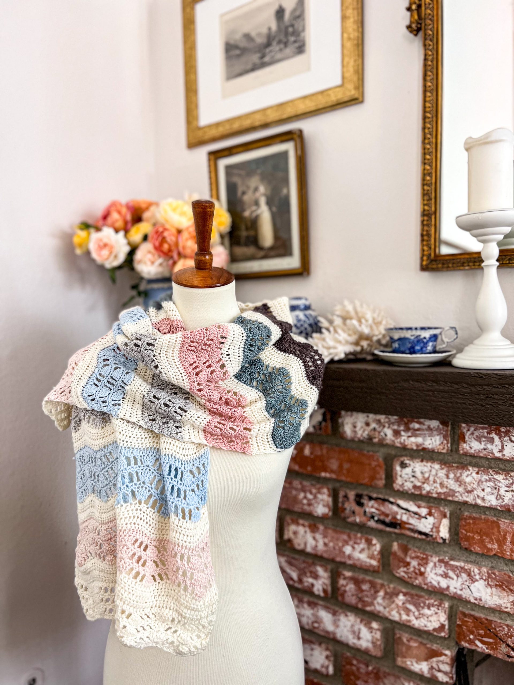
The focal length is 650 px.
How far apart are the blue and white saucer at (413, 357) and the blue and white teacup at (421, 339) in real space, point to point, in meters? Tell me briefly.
Just about 0.03 m.
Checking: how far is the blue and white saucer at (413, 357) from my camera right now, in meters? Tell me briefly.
About 1.09 m from the camera.
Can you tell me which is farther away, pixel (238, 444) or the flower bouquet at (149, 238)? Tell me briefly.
The flower bouquet at (149, 238), it's more distant.
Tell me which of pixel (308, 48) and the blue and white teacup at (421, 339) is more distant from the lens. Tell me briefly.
Pixel (308, 48) is the farther one.
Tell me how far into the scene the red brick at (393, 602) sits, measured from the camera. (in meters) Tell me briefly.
1.21 m from the camera.
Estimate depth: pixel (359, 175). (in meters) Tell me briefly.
Somewhere near 1.29 m.
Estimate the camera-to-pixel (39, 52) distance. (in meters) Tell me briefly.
Looks like 1.31 m.
